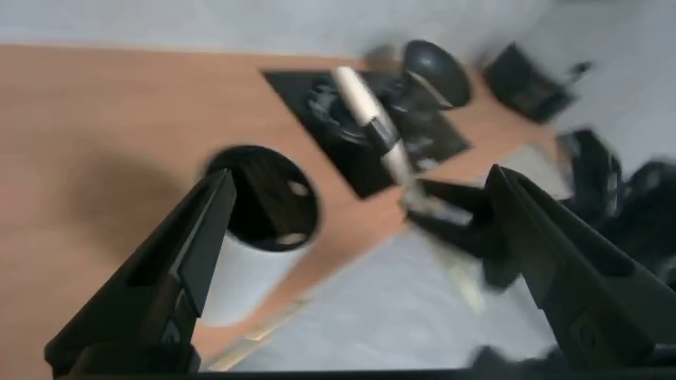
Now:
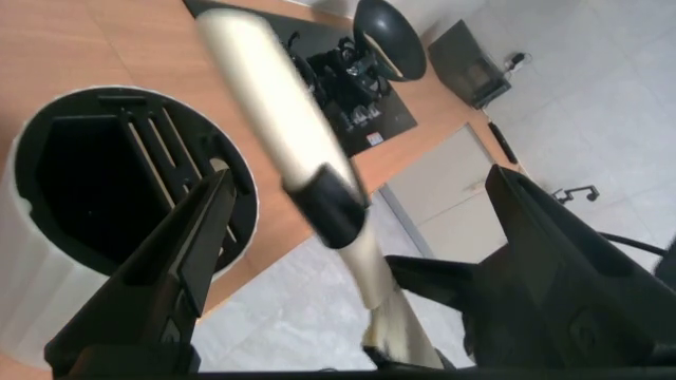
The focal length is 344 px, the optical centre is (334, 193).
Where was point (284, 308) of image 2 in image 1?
[362, 329]
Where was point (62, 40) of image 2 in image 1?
[197, 118]
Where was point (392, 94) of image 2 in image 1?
[443, 122]
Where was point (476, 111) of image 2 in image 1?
[541, 126]
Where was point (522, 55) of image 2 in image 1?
[586, 65]
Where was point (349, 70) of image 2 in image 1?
[398, 107]
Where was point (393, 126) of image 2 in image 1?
[446, 151]
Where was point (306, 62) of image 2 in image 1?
hidden
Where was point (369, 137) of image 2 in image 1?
[422, 163]
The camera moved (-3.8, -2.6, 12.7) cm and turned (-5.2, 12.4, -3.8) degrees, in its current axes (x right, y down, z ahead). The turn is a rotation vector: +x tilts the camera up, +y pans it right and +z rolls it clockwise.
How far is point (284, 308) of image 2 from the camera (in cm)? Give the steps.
Match in image 1: (362, 329)
Lens distortion: small
With the camera's turn undone = (362, 329) rotated by (5.2, -12.4, 3.8) degrees = (280, 294)
Disparity in y = 294 − 308 = -14 px
Pixels from centre = 294 − 193 = 101 px
Depth = (focal length × move down − pixels from centre × move ahead) ÷ disparity = (344 × (-2.6) − 101 × 12.7) ÷ (-14) = (-894.4 − 1282.7) ÷ (-14) = -2177.1 ÷ (-14) = 155.5 cm
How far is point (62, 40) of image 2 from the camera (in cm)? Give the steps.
Match in image 1: (197, 118)
Lens distortion: small
With the camera's turn undone = (197, 118) rotated by (5.2, -12.4, 3.8) degrees = (103, 60)
Disparity in x = 103 − 62 = 41 px
Pixels from centre = 103 − 334 = -231 px
Depth = (focal length × move right − pixels from centre × move ahead) ÷ disparity = (344 × (-3.8) − (-231) × 12.7) ÷ 41 = (-1307.2 − (-2933.7)) ÷ 41 = 1626.5 ÷ 41 = 39.7 cm
